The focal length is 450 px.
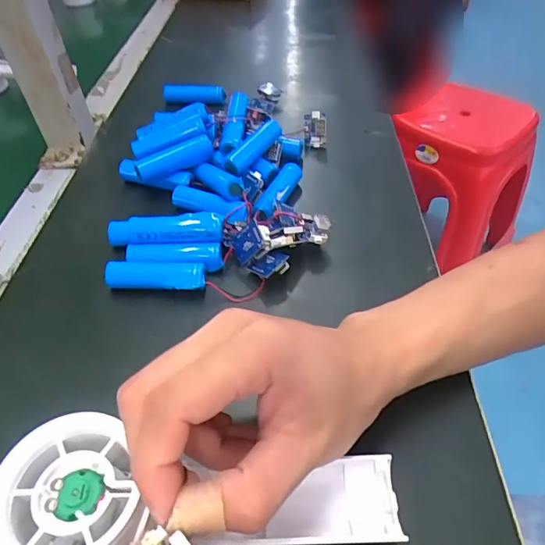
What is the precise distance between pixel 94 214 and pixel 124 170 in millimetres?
48

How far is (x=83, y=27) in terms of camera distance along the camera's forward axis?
35.36 inches

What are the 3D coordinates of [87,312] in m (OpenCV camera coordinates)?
(-0.126, 0.027, 0.308)

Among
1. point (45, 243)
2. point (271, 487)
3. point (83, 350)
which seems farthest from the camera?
point (45, 243)

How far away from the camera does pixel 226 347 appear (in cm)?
16.8

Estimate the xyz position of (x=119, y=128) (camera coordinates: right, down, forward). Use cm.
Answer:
(-15.7, -14.8, 46.8)

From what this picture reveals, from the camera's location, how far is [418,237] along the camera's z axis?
33.9 centimetres

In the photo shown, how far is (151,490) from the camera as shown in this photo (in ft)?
0.494

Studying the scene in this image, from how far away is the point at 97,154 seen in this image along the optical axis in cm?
44.2

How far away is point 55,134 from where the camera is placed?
42.9cm

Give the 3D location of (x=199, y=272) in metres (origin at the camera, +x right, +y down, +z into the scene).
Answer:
(-0.049, 0.000, 0.308)

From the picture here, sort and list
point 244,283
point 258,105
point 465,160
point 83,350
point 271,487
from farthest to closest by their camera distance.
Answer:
1. point 465,160
2. point 258,105
3. point 244,283
4. point 83,350
5. point 271,487

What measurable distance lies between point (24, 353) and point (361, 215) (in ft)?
0.849

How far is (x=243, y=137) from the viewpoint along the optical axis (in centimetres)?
39.5

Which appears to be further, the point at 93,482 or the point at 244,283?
the point at 244,283

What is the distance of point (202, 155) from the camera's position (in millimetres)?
384

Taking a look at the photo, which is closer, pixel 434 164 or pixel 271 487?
pixel 271 487

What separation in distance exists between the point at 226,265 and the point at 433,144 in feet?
2.719

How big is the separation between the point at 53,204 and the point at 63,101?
0.323ft

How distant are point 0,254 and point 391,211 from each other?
0.989ft

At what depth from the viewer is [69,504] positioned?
0.587 ft

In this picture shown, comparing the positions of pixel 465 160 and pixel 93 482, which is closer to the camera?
pixel 93 482

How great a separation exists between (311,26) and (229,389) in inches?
36.72
